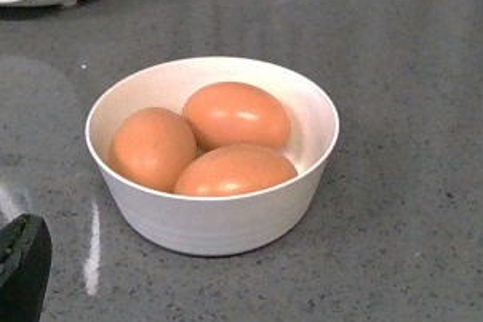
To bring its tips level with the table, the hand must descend 6 inches.
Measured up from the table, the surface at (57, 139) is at 0 inches.
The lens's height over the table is 8 inches.
